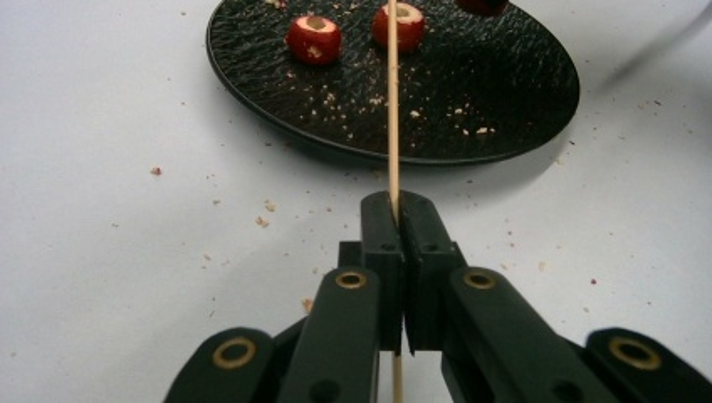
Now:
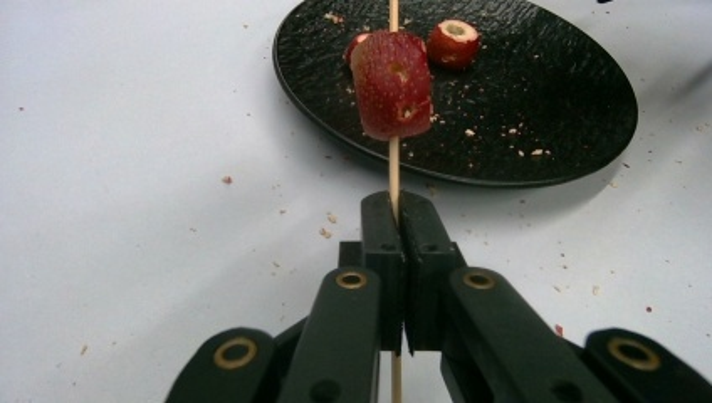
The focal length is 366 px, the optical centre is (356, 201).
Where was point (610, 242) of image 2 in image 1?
[556, 218]
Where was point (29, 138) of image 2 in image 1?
out of view
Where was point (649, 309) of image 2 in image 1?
[593, 282]
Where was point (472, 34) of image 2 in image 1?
[417, 15]
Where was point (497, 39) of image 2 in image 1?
[445, 22]
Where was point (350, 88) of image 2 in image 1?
[290, 72]
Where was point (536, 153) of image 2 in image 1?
[481, 131]
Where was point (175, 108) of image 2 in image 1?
[101, 98]
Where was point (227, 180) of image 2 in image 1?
[156, 171]
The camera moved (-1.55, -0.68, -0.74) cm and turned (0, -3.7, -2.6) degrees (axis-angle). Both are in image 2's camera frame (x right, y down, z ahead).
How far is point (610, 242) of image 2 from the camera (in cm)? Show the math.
Same point in image 1: (556, 218)
Lens distortion: small
Corrected for the turn = (556, 218) rotated by (0, 3.7, 2.6) degrees = (587, 229)
Disparity in x = 587 - 610 = -23 px
Pixels from centre = 587 - 356 = 231 px
Depth = (focal length * move right - pixels from centre * move ahead) / disparity = (366 * (-1.55) - 231 * (-0.74)) / (-23) = (-567.3 - (-170.94)) / (-23) = -396.36 / (-23) = 17.2 cm
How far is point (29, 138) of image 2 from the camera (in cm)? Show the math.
Same point in image 1: out of view, so can't triangulate
Depth ~ 17.8 cm
